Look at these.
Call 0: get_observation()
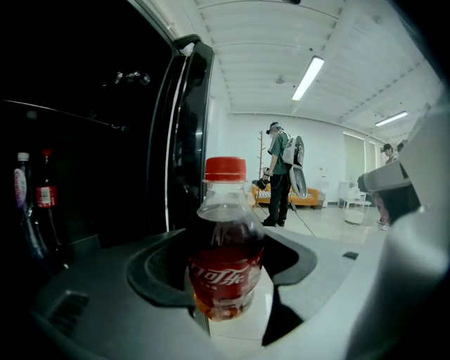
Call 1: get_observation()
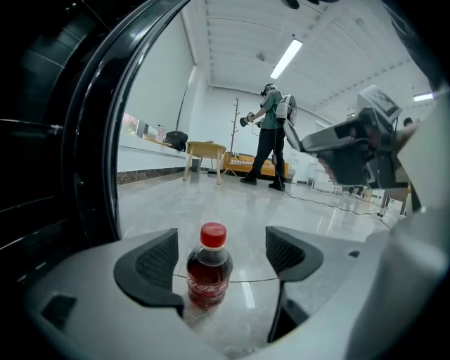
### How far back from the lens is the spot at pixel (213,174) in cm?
The depth is 220 cm.

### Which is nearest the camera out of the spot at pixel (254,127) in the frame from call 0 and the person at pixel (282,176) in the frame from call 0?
That would be the person at pixel (282,176) in the frame from call 0.

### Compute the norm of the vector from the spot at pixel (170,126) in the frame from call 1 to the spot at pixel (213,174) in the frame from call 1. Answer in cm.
I get 124 cm.

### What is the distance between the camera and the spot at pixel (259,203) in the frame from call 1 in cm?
About 73 cm from the camera.

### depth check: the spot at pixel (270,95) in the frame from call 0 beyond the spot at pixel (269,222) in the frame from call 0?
Yes.

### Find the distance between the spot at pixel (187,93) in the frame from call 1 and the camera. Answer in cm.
About 181 cm from the camera.

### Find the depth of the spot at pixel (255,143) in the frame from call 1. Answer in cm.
Around 301 cm.

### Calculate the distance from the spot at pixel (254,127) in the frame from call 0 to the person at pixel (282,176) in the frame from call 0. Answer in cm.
Around 213 cm, point to point.

